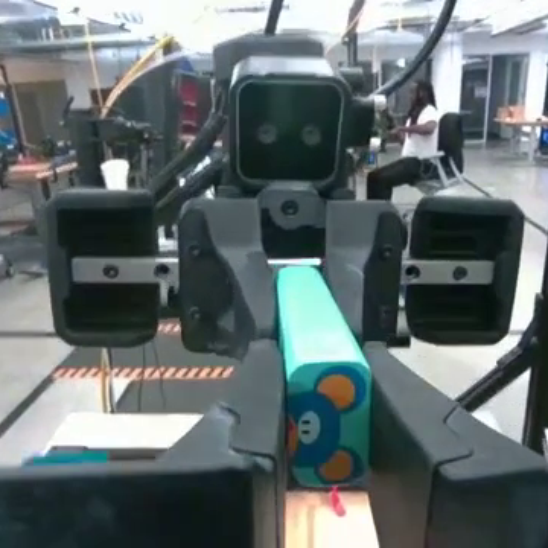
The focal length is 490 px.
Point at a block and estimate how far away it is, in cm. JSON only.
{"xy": [315, 326], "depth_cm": 10.8}
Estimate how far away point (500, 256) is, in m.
0.205
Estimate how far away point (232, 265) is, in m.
0.166
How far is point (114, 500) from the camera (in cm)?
3.5
